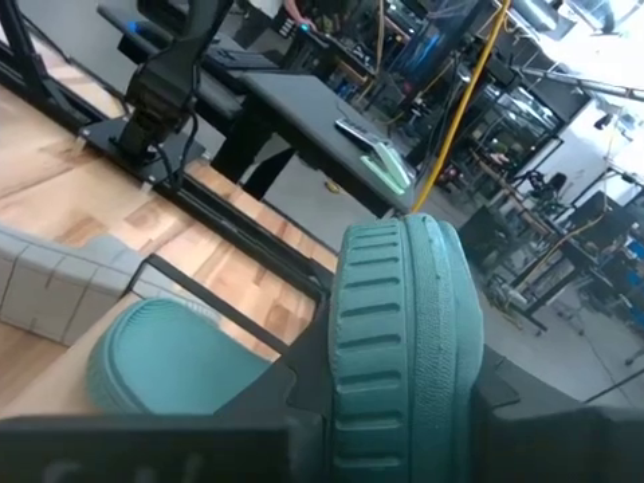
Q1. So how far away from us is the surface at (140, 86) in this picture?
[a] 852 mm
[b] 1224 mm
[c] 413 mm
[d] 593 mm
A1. [d]

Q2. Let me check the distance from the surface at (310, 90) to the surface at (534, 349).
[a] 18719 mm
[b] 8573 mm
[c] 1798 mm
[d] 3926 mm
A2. [d]

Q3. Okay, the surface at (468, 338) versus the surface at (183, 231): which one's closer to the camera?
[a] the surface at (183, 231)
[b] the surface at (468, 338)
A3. [b]

